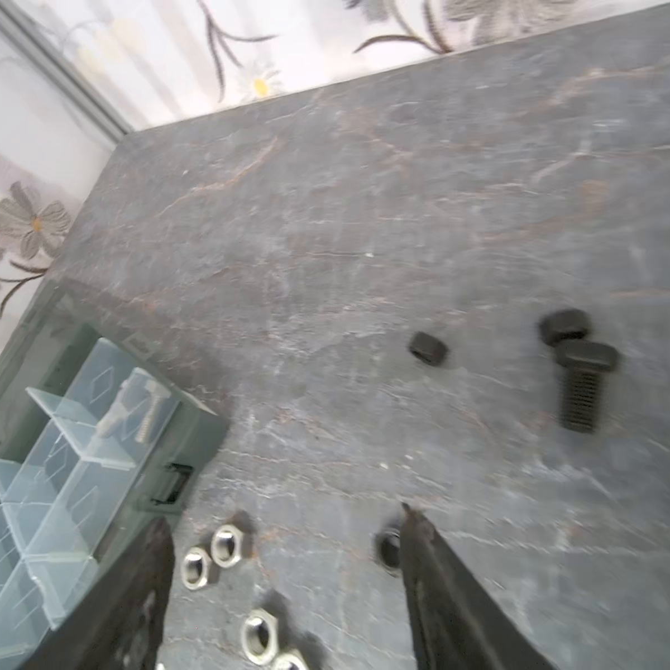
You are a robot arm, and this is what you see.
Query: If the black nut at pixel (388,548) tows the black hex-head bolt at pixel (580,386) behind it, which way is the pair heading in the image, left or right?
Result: left
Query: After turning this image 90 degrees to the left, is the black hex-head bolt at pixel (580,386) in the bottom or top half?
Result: top
